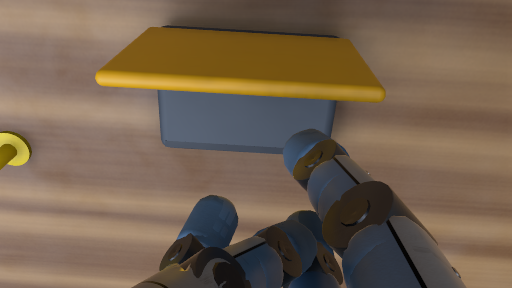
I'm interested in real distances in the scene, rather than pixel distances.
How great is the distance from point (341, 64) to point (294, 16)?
0.223ft

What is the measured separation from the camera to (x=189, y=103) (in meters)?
0.215

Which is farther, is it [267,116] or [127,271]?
[127,271]

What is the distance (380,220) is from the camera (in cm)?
7.4

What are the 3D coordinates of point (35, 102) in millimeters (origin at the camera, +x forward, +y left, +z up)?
(237, 133, 25)

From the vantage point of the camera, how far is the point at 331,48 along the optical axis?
6.78 inches

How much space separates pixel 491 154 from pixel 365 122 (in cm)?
8.4

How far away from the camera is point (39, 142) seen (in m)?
0.251

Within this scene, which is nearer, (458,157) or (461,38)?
(461,38)

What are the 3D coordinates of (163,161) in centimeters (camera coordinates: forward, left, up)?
(25.5, 6.0, -1.1)

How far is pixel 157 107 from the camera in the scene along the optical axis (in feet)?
0.775

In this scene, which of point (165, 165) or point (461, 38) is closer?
point (461, 38)

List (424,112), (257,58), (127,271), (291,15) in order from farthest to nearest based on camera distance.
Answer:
(127,271) → (424,112) → (291,15) → (257,58)

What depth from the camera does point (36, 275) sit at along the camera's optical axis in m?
0.310

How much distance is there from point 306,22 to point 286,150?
104 millimetres

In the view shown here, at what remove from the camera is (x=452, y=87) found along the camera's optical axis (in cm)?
22.5

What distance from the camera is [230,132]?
223 millimetres

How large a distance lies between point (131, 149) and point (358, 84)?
166mm

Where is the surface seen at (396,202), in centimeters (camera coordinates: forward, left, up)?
(7.6, -2.7, -1.1)

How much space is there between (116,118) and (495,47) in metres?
0.221

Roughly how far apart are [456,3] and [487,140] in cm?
8.9

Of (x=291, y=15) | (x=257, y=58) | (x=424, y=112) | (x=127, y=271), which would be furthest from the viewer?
(x=127, y=271)

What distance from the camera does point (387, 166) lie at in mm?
252
